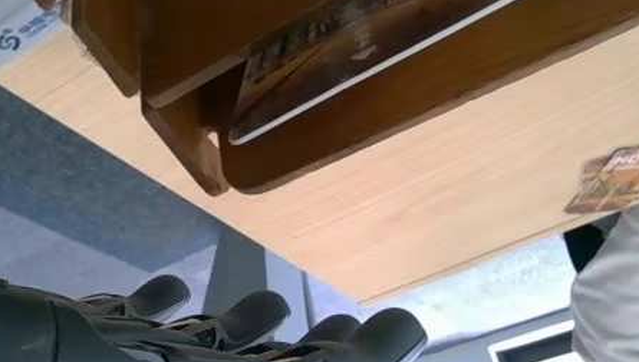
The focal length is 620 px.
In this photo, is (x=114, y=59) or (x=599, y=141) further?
(x=599, y=141)

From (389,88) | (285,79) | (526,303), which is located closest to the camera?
(285,79)

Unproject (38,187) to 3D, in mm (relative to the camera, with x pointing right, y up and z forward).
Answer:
(-767, -18, 1608)

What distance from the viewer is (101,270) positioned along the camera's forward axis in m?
2.065

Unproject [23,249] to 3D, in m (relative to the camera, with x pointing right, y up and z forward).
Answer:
(-0.930, -0.215, 1.850)

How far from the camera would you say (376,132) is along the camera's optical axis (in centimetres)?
14.1

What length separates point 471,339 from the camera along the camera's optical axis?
3.671m

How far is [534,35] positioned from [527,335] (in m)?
3.741

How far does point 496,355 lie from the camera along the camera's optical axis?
3687 millimetres

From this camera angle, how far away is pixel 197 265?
7.072 feet

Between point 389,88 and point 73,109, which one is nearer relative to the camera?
point 389,88

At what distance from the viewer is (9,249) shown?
1.833 m

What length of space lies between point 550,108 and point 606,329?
0.589 m

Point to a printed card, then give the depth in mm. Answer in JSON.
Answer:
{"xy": [375, 26], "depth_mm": 111}

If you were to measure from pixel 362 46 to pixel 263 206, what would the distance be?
0.323 meters

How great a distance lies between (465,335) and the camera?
3.569 meters

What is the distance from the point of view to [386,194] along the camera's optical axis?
447 mm
